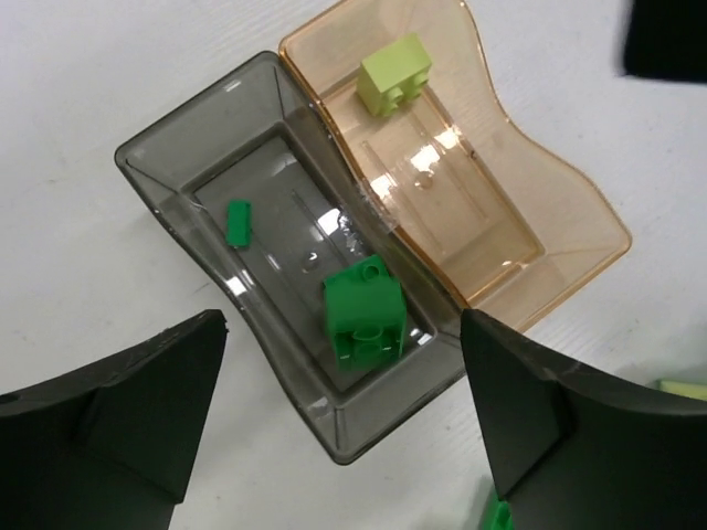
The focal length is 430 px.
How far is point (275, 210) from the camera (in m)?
0.24
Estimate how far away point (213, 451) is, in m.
0.23
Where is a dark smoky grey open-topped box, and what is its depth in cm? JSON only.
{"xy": [249, 140], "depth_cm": 23.6}
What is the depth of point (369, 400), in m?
0.22
